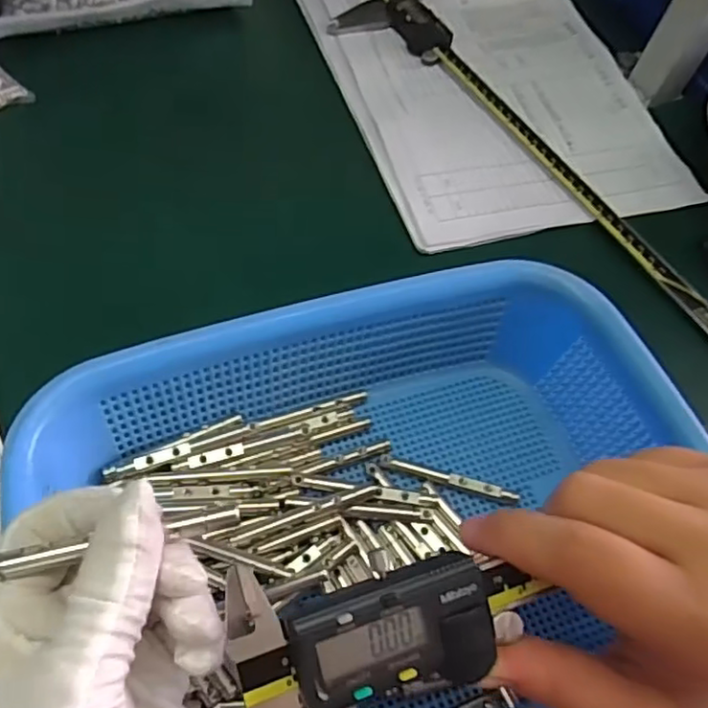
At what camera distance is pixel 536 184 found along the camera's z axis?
1.527ft

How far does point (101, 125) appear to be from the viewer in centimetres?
51.3

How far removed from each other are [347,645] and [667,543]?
3.72 inches

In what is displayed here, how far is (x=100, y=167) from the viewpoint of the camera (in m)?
0.52

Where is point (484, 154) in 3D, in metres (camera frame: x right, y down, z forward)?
(0.091, -0.139, 0.476)

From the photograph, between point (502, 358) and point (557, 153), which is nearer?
point (502, 358)

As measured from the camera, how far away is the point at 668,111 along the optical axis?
20.97 inches

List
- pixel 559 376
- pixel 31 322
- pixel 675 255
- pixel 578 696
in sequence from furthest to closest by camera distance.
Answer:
pixel 31 322 > pixel 675 255 > pixel 559 376 > pixel 578 696

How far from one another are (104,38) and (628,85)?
0.40m

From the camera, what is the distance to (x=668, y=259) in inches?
17.99

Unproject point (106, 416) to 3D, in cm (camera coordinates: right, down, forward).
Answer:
(-11.5, 2.9, 29.5)

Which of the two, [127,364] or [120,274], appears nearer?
[127,364]

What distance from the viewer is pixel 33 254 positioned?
1.642 ft

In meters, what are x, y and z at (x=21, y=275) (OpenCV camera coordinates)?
(-0.260, -0.060, 0.497)

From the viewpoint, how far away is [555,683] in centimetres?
19.3

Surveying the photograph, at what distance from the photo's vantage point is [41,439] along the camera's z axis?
0.26 metres

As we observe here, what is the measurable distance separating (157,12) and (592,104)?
0.34 m

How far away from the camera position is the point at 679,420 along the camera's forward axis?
0.980 ft

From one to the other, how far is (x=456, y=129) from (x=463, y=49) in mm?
100

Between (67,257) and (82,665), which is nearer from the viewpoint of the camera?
(82,665)

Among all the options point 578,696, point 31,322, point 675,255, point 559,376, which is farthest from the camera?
point 31,322

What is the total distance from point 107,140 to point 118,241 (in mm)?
80

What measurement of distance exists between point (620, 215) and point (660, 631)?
0.35m
